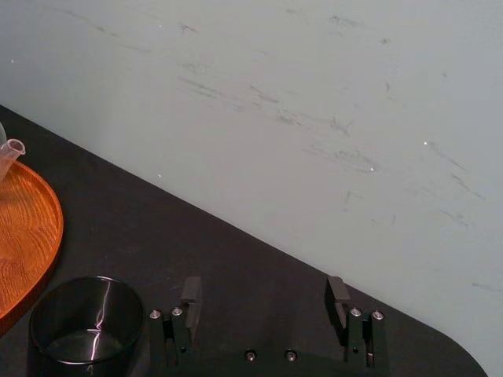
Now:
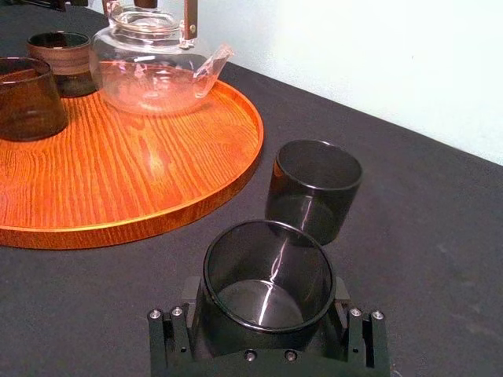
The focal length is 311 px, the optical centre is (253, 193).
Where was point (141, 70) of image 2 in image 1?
out of view
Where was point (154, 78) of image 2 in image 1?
out of view
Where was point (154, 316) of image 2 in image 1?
on the gripper
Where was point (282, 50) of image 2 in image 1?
[115, 132]
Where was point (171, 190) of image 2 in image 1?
out of view
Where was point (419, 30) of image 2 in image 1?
[239, 140]
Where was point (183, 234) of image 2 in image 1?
out of view
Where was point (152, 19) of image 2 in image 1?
out of view
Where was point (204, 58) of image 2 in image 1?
out of view
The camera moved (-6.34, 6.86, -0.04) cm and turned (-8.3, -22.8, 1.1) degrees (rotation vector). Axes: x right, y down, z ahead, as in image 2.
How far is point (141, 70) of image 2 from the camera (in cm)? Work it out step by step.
Match in image 1: out of view, so can't triangulate
Depth by eye ~ 32.4 cm
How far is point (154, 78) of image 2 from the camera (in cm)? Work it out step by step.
Match in image 1: out of view, so can't triangulate
Depth by eye ~ 32.9 cm
